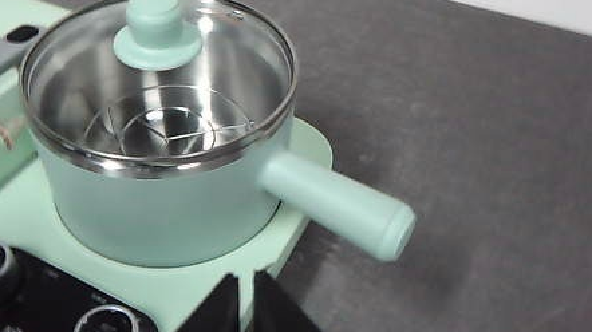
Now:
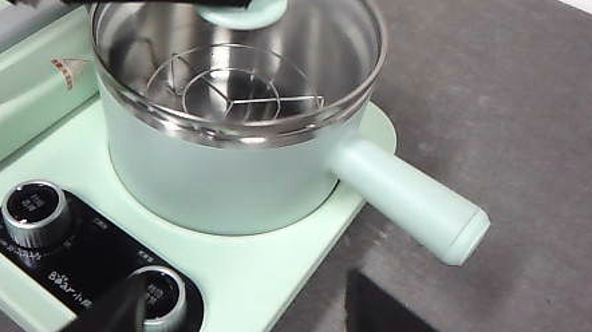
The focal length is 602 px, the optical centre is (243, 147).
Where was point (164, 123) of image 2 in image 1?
[101, 165]
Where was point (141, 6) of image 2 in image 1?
[66, 61]
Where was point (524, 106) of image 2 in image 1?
[453, 108]
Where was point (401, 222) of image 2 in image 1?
[334, 228]
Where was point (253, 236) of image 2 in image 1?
[203, 263]
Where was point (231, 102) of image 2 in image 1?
[167, 139]
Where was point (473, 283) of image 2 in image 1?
[425, 279]
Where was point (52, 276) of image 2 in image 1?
[7, 331]
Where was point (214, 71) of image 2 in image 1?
[149, 113]
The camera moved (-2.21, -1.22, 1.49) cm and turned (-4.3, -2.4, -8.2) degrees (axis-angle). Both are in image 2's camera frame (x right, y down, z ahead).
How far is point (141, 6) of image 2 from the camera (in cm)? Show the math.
Same point in image 1: (66, 61)
Lens distortion: small
Without the rotation = (66, 61) rotated by (4.3, 2.4, 8.2) degrees = (108, -7)
Disparity in x = 108 - 141 = -33 px
Pixels from centre = 108 - 243 = -135 px
Depth = (focal length × move right - pixels from centre × move ahead) / disparity = (602 × (-2.21) - (-135) × 1.49) / (-33) = (-1330.42 - (-201.15)) / (-33) = -1129.27 / (-33) = 34.2 cm
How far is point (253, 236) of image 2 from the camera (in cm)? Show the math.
Same point in image 1: (203, 263)
Lens distortion: small
Without the rotation = (203, 263) rotated by (4.3, 2.4, 8.2) degrees = (216, 212)
Disparity in x = 216 - 253 = -37 px
Pixels from centre = 216 - 243 = -27 px
Depth = (focal length × move right - pixels from centre × move ahead) / disparity = (602 × (-2.21) - (-27) × 1.49) / (-37) = (-1330.42 - (-40.23)) / (-37) = -1290.19 / (-37) = 34.9 cm
